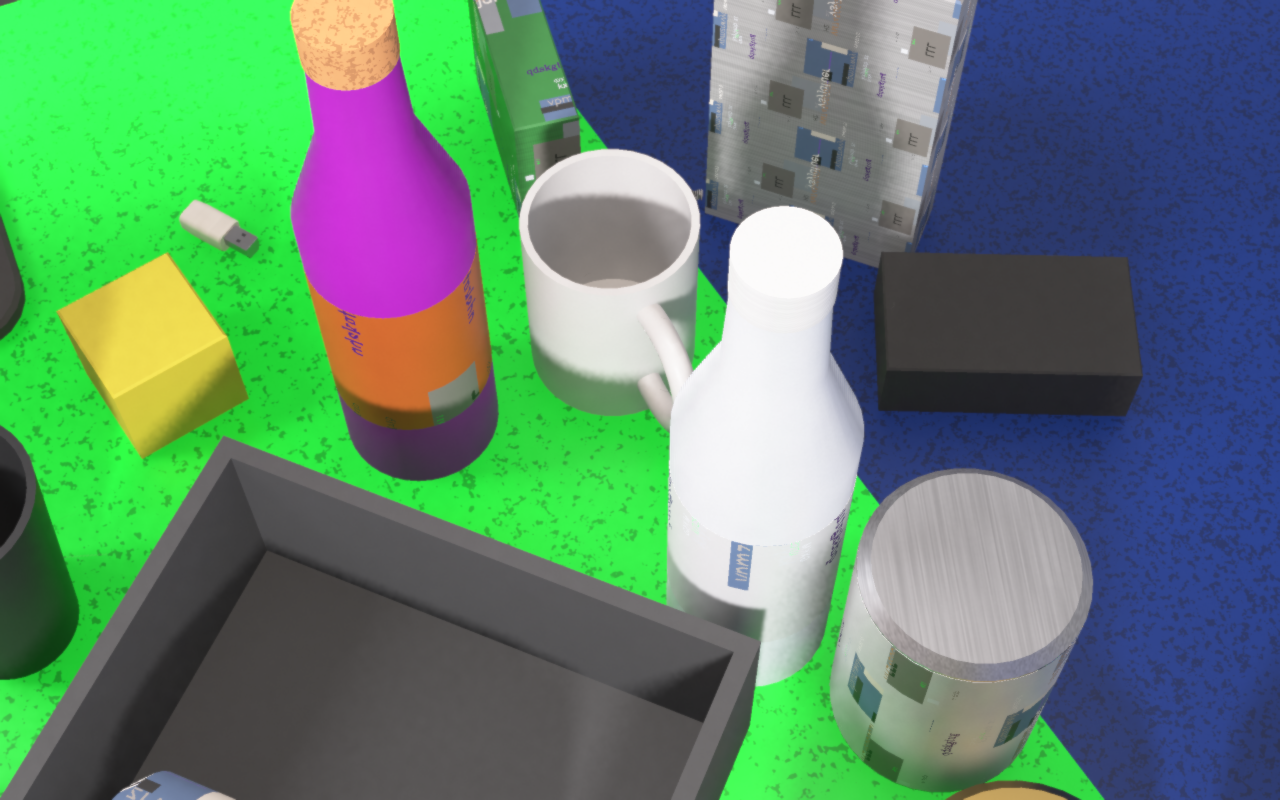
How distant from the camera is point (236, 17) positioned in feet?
2.794

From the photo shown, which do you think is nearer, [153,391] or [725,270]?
[153,391]

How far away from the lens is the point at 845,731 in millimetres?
665

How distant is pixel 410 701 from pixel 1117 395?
0.294m

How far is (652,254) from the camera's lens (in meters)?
0.750

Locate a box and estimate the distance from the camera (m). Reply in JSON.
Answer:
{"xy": [523, 90], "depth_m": 0.738}

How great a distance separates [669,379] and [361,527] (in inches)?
4.78

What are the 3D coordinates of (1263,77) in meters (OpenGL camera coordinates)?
(0.276, 0.143, -0.833)

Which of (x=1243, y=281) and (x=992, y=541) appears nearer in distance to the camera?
(x=992, y=541)

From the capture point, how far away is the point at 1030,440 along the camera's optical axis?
0.739 metres

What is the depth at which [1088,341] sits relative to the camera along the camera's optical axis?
724 mm

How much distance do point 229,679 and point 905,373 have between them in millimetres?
277

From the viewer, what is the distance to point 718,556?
60.1 centimetres

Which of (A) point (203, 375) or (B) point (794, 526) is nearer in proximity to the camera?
(B) point (794, 526)

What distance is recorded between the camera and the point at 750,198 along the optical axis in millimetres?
774

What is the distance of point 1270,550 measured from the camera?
2.341ft

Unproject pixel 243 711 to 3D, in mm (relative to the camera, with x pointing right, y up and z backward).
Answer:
(-143, -112, -678)

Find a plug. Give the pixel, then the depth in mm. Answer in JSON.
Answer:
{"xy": [217, 229], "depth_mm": 778}

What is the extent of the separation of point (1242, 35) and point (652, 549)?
14.56 inches
